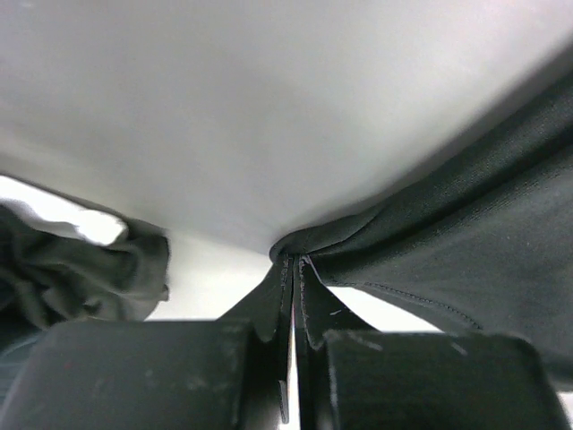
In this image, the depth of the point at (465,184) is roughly 98 mm.
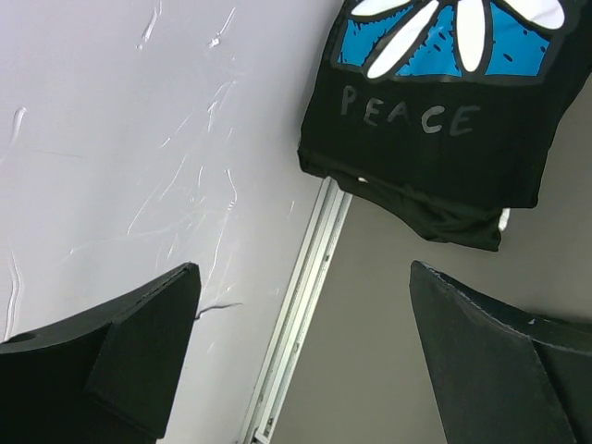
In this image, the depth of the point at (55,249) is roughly 245 mm.
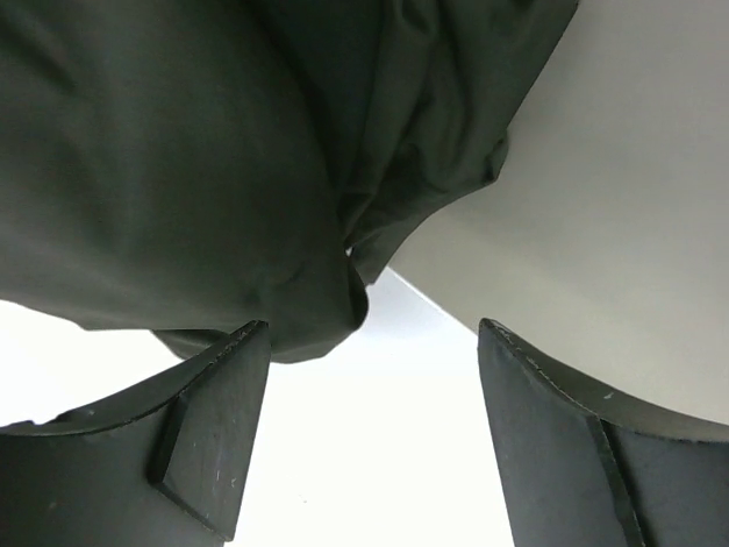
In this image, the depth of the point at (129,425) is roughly 68 mm.
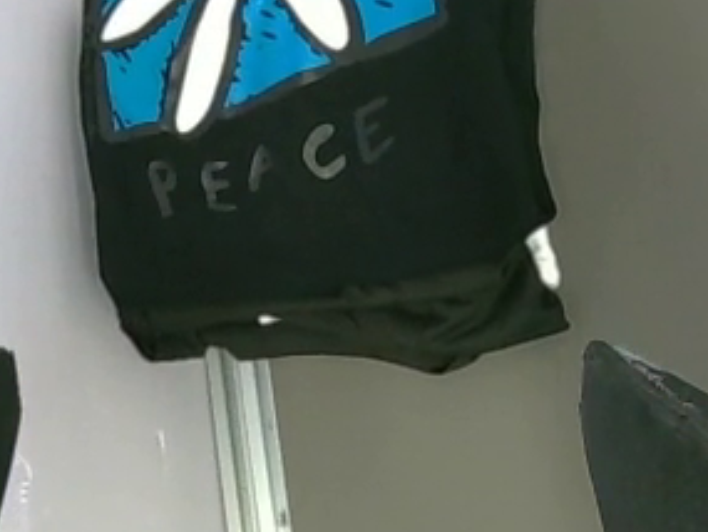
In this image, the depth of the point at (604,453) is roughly 140 mm.
